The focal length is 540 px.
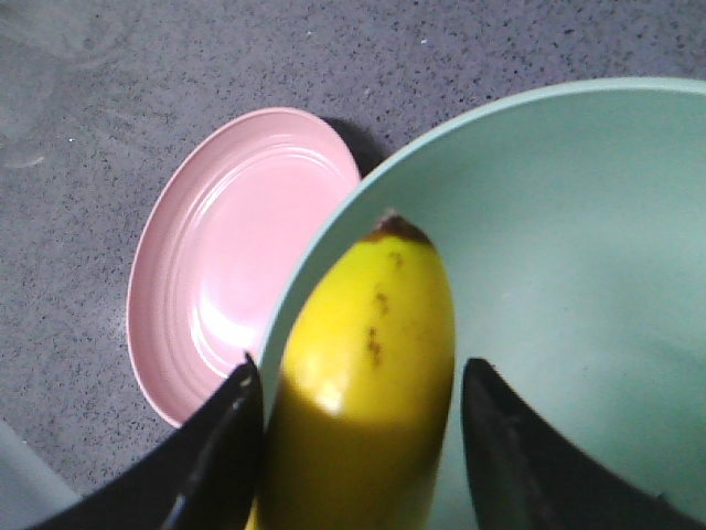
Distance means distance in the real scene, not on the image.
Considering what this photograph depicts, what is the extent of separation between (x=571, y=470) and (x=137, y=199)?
0.44 meters

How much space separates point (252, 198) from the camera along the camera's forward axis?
352 mm

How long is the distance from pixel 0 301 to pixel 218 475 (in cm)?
56.8

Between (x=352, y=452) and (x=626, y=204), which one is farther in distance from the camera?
(x=626, y=204)

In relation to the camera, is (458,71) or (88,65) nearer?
(458,71)

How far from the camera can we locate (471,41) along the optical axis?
29.7 centimetres

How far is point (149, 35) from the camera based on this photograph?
53.0cm

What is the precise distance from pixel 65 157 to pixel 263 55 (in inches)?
10.79

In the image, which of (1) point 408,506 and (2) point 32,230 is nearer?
(1) point 408,506

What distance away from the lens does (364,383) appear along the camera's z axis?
0.09 meters

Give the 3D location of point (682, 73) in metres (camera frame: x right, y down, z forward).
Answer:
(0.135, -0.075, 0.227)

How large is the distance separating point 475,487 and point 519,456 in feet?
0.08

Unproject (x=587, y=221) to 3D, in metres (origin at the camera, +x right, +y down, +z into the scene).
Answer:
(0.079, -0.011, 0.186)

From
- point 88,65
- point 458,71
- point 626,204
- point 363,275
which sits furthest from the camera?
point 88,65

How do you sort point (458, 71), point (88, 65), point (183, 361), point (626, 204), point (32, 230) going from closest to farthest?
point (626, 204)
point (458, 71)
point (183, 361)
point (32, 230)
point (88, 65)

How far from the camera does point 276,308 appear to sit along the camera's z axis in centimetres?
19.1

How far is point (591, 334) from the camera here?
203 millimetres

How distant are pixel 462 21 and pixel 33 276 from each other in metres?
0.45

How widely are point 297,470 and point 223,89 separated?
1.248ft

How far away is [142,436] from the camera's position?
1.162ft

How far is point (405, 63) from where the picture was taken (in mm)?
320

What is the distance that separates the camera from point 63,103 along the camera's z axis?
602 mm

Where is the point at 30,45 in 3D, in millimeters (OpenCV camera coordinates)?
(-440, -279, 733)
